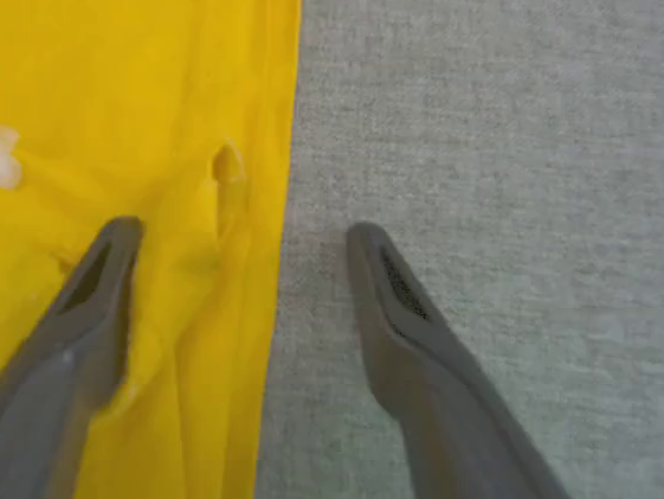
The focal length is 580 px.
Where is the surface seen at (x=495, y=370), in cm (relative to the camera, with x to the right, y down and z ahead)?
(2.7, 2.0, 10.9)

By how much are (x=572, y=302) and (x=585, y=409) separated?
0.018m

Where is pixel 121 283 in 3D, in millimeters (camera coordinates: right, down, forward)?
(-32, 6, 86)

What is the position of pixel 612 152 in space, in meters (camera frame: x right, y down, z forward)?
(0.053, -0.019, 0.122)

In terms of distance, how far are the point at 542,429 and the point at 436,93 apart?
6.3 centimetres

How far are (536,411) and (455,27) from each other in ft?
0.247

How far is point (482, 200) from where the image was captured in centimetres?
11.5

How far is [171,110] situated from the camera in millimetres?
109

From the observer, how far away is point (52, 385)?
0.070 meters

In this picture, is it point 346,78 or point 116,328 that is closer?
point 116,328

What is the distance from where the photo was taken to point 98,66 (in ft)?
0.360

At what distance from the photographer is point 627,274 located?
0.381ft

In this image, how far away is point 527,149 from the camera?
0.392 ft

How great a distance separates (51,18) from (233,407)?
0.283 ft

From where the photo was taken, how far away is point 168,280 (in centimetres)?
9.6

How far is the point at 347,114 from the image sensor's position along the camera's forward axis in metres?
0.116

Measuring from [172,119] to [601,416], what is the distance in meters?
0.091

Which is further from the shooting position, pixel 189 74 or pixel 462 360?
pixel 189 74

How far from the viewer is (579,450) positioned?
0.353 ft
